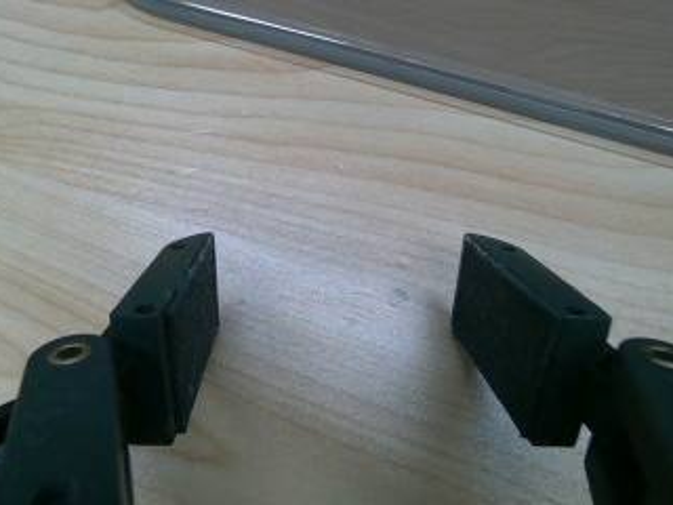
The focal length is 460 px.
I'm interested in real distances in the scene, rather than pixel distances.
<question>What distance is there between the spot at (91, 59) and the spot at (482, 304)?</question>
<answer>14.5 centimetres</answer>
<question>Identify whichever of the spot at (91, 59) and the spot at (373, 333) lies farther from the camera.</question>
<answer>the spot at (91, 59)</answer>
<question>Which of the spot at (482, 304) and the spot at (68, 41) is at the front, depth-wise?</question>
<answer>the spot at (482, 304)</answer>
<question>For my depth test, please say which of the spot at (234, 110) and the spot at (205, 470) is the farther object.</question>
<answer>the spot at (234, 110)</answer>
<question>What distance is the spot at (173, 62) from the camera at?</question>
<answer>14.8 centimetres</answer>
